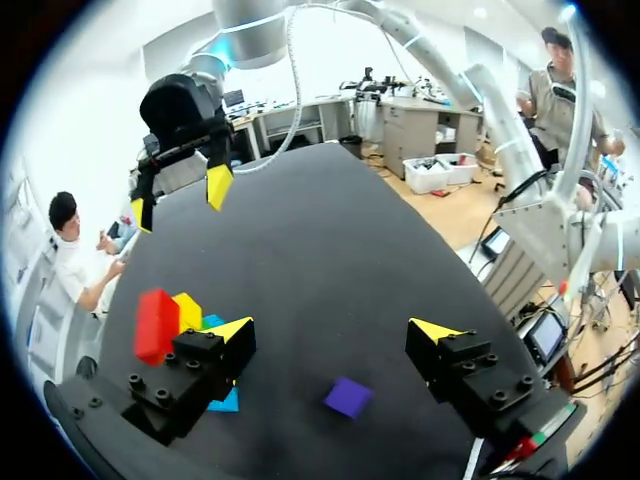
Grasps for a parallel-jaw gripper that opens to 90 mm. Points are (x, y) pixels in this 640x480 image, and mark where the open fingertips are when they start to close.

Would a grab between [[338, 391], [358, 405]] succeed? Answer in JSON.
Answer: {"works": false, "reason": "too_narrow"}

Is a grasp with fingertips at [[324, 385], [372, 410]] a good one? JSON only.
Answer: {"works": true}

